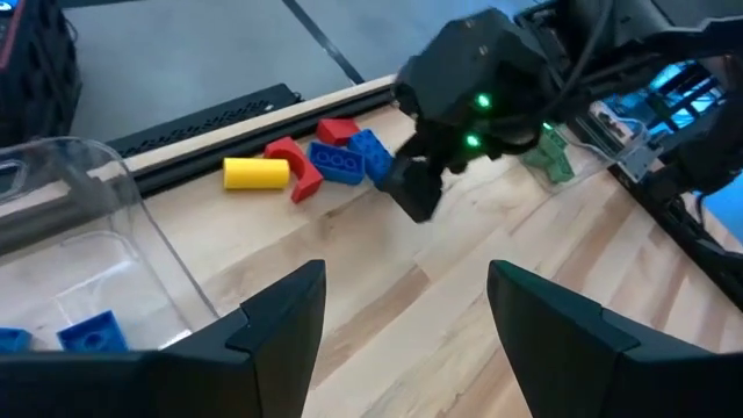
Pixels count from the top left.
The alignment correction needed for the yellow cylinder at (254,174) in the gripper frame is 5.1 inches to the left and 1.4 inches down.
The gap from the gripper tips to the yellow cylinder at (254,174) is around 11.5 inches.
